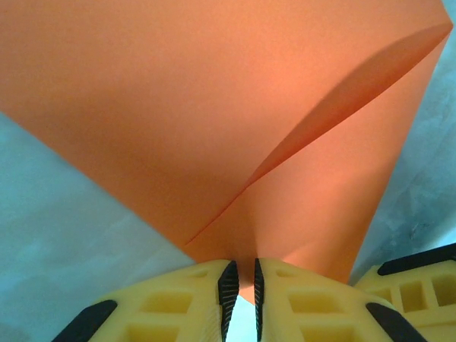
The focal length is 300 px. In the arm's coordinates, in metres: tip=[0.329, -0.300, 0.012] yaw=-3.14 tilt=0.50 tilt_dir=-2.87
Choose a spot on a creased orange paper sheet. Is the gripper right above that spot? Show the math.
Creased orange paper sheet: pixel (242, 108)
Where the gripper would land: (240, 271)
Error right in the image: about -0.001 m
Error up in the image: about 0.051 m
Image right, in the arm's axes = (cos(yaw), sin(yaw)) = (cos(-3.14), sin(-3.14)) = (-1.000, -0.002)
Image up, in the arm's axes = (-sin(yaw), cos(yaw)) = (0.002, -1.000)
Move = error right * image right + error up * image up = -0.001 * (-1.000, -0.002) + 0.051 * (0.002, -1.000) = (0.001, -0.051) m
Target = tip + move = (0.329, -0.300) + (0.001, -0.051) = (0.330, -0.351) m
Distance to move = sqrt(0.001^2 + (-0.051)^2) = 0.051 m
Lined up (within 0.02 m)? 0.051 >= 0.02, so no
